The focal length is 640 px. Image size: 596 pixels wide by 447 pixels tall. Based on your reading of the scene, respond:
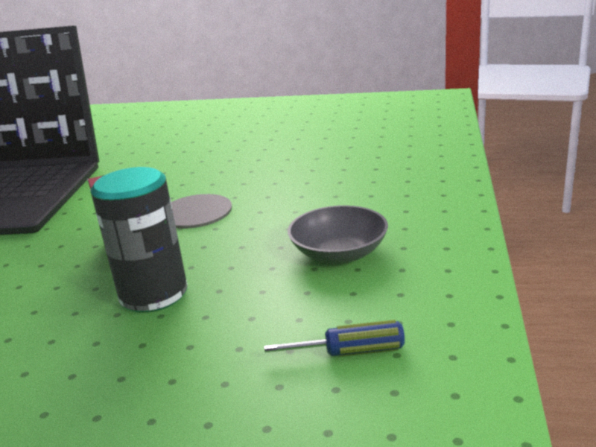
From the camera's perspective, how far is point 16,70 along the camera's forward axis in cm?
91.6

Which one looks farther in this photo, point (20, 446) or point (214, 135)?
point (214, 135)

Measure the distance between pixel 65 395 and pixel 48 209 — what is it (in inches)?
14.33

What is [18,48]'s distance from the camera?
906 mm

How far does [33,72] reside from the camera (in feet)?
3.001

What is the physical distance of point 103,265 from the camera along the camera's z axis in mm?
679

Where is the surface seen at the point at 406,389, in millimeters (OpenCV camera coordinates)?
(80, 122, 466)

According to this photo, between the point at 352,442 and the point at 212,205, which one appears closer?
the point at 352,442

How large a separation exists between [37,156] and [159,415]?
61.5cm

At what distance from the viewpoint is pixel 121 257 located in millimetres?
560

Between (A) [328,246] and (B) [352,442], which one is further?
(A) [328,246]

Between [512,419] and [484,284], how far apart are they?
0.552 feet

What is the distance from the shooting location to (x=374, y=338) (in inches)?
19.47

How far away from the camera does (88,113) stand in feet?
3.038

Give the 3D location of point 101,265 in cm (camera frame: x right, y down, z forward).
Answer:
(-21.0, 4.5, 67.9)

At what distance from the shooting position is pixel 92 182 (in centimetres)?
67.5

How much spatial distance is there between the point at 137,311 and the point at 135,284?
0.031 metres
